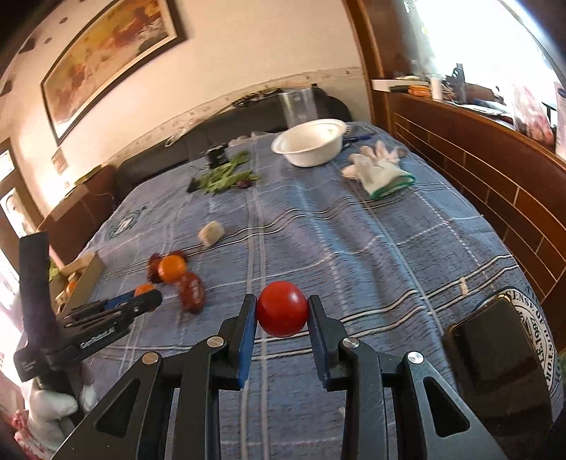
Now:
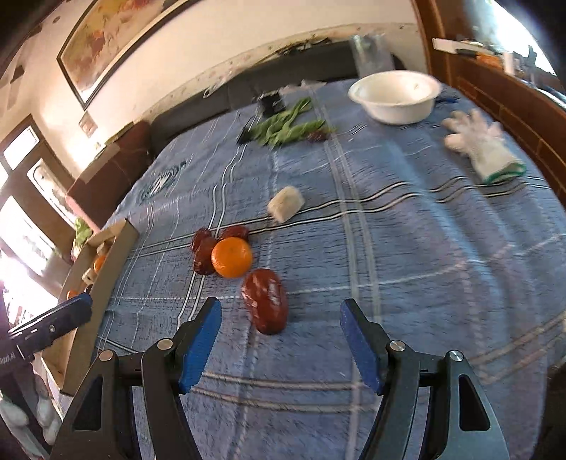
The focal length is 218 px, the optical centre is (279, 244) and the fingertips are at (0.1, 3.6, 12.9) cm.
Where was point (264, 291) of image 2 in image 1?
[188, 284]
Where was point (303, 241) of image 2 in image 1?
[220, 257]
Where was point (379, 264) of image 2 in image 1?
[268, 265]
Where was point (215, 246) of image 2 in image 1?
[161, 261]
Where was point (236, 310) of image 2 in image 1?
[173, 304]
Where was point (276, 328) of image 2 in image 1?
[196, 309]
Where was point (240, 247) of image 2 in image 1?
[177, 260]
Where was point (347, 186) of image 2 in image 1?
[257, 218]
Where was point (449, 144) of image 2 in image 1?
[346, 175]
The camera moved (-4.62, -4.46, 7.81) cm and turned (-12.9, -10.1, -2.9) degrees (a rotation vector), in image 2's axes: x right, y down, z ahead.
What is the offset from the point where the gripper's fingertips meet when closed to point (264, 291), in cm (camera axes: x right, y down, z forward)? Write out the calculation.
Match in image 1: (188, 284)
Lens distortion: small
Without the rotation = (188, 284) rotated by (12.9, 10.1, 2.9) degrees = (231, 230)
Shift in y = 230 − 291 = -61 px
Pixels from centre = 230 − 244 = -14 px
Depth = (focal length × move down − pixels from centre × move ahead) ÷ shift = (218 × (-4.46) − (-14) × 7.81) ÷ (-61) = (-972.28 − (-109.34)) ÷ (-61) = -862.94 ÷ (-61) = 14.1 cm
Right of the camera = (x − centre x) × depth ÷ focal length = (264 − 279) × 14.1 ÷ 218 = -1.0 cm
Down from the camera = (y − centre y) × depth ÷ focal length = (291 − 244) × 14.1 ÷ 218 = 3.0 cm
From the fingertips = (right, down, depth) − fingertips = (-1.0, 3.0, 14.1) − (0.1, 3.6, 12.9) = (-1.1, -0.6, 1.2) cm
Between the fingers? maybe
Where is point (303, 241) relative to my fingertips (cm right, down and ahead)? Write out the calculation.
Match in image 1: (220, 257)
Lens distortion: small
Without the rotation = (220, 257) rotated by (12.9, 10.1, 2.9) degrees = (260, 206)
Shift in x = 260 − 303 = -43 px
Pixels from centre = 260 − 279 = -19 px
Depth = (focal length × move right − pixels from centre × move ahead) ÷ shift = (218 × (-4.62) − (-19) × 7.81) ÷ (-43) = (-1007.16 − (-148.39)) ÷ (-43) = -858.77 ÷ (-43) = 20.0 cm
Right of the camera = (x − centre x) × depth ÷ focal length = (303 − 279) × 20.0 ÷ 218 = 2.2 cm
Down from the camera = (y − centre y) × depth ÷ focal length = (241 − 244) × 20.0 ÷ 218 = -0.3 cm
From the fingertips = (right, down, depth) − fingertips = (2.2, -0.3, 20.0) − (0.1, 3.6, 12.9) = (2.1, -3.9, 7.1) cm
Between the fingers? no
